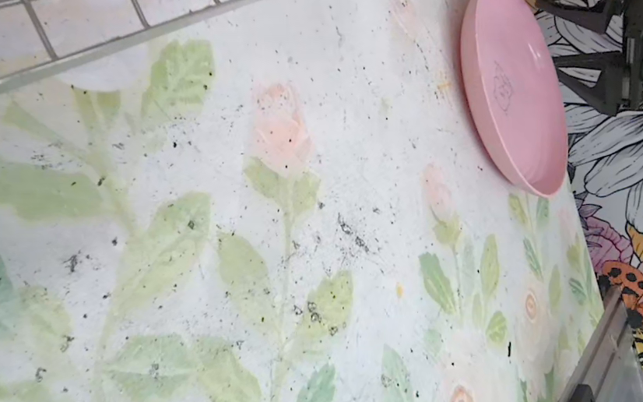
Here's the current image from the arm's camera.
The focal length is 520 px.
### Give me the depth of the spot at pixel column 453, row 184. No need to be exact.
41cm

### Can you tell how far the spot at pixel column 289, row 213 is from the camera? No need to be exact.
28cm

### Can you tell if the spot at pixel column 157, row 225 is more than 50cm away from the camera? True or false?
false

